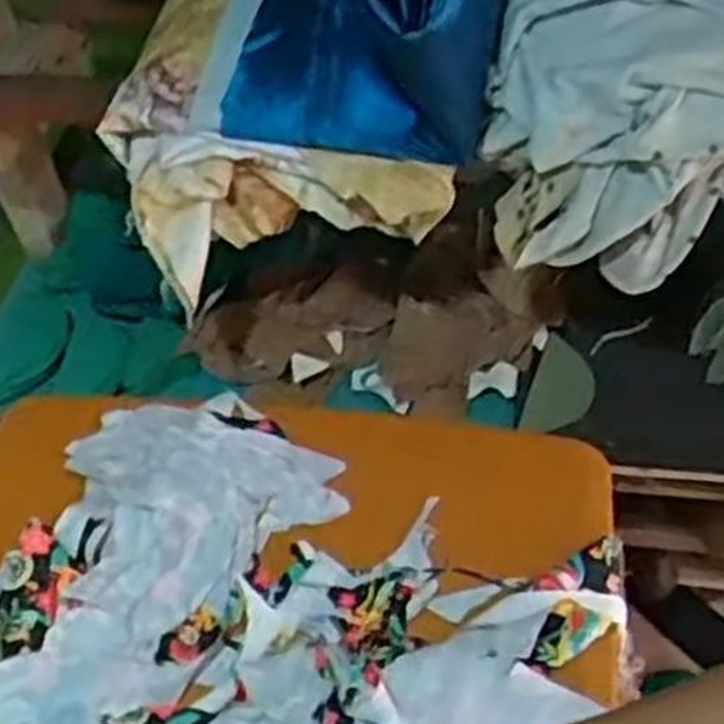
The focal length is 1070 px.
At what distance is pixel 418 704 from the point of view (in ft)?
2.094

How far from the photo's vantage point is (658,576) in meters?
1.226

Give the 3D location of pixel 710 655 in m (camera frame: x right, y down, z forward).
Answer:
(0.432, 0.364, 1.336)

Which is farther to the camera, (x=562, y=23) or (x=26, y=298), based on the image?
(x=26, y=298)

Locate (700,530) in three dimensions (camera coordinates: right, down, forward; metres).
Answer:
(0.327, 0.163, 1.041)

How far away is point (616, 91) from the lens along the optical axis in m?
0.668

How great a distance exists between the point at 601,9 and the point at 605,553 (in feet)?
1.150

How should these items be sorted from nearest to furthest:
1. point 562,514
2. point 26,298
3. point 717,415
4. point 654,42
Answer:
point 654,42, point 562,514, point 717,415, point 26,298

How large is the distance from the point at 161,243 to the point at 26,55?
0.289m

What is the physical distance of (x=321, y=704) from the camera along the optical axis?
0.646m

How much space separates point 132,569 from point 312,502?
0.129 metres

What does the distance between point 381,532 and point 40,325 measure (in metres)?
0.433

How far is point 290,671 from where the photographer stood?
667 mm

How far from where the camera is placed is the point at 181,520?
74.5cm

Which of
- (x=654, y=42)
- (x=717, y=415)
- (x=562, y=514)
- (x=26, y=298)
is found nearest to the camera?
(x=654, y=42)

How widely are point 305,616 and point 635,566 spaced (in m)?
0.636

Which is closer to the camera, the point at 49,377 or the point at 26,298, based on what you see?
the point at 49,377

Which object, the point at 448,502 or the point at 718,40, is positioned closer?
the point at 718,40

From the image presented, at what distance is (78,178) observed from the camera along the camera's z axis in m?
1.074

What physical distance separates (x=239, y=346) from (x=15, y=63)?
0.316 m

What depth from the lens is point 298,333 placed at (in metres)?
0.973

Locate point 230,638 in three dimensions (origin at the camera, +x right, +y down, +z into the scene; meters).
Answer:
(-0.084, 0.177, 0.689)

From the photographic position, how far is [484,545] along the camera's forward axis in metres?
0.784
